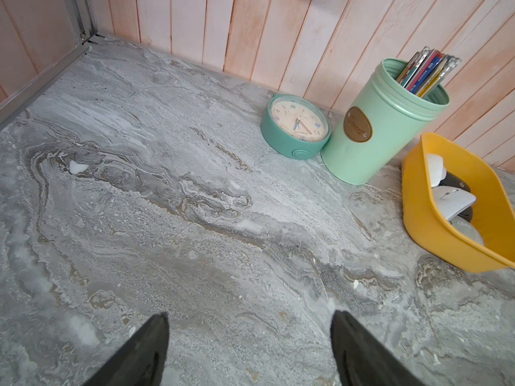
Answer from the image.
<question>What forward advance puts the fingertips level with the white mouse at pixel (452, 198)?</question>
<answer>0.240 metres</answer>
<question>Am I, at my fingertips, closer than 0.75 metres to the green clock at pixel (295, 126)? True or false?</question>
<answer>True</answer>
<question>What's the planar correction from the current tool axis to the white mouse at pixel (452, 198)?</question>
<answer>0.318 metres right, then 0.067 metres down</answer>
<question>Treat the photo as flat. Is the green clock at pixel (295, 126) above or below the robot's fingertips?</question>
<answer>Above</answer>
